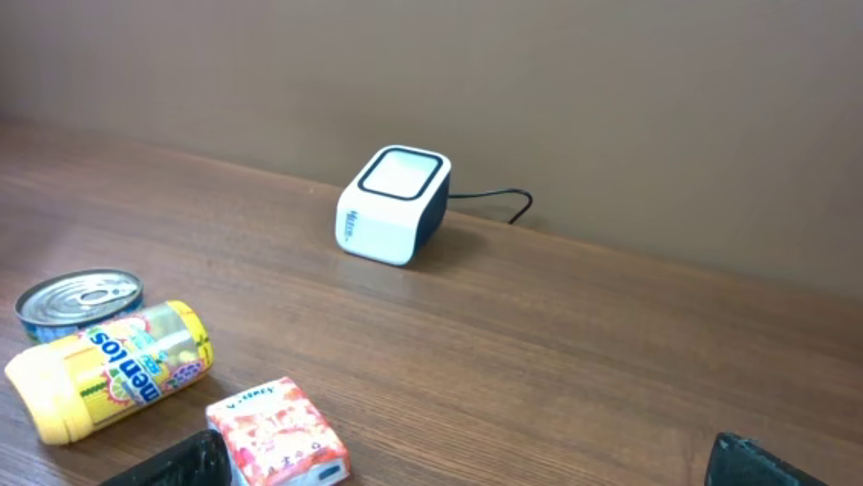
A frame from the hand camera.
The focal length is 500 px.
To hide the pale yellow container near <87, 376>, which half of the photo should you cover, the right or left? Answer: left
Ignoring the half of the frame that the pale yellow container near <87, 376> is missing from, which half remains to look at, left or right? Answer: left
